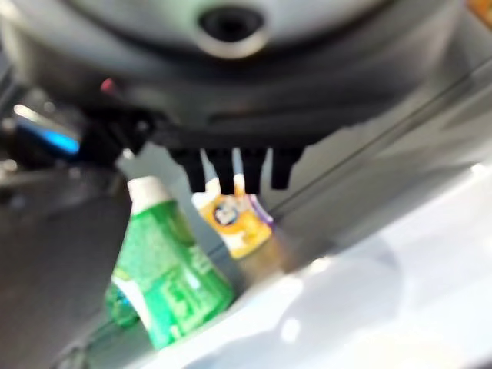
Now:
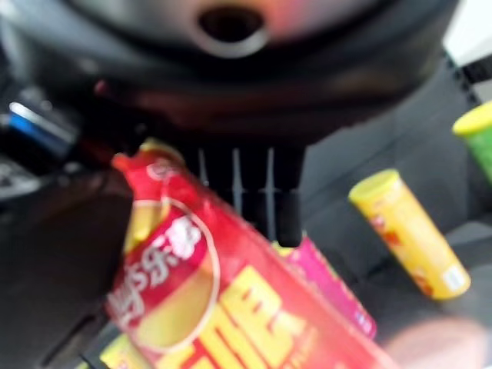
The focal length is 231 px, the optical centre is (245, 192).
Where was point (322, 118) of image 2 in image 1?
on the gripper
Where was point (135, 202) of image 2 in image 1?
moved
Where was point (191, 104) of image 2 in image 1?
on the gripper
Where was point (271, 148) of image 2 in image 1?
on the gripper
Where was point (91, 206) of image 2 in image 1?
on the gripper
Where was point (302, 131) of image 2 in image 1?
on the gripper
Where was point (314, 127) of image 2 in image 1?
on the gripper
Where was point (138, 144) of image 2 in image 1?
on the gripper
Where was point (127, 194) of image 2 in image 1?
on the gripper
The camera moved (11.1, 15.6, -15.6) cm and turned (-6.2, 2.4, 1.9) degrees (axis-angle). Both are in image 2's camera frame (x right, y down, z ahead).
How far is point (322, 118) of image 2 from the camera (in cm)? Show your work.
Match in image 1: it moves with the camera, so can't triangulate
Depth ≈ 6.9 cm
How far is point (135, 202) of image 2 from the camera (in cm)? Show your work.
Match in image 1: it moved, so can't triangulate
Depth ≈ 7.1 cm
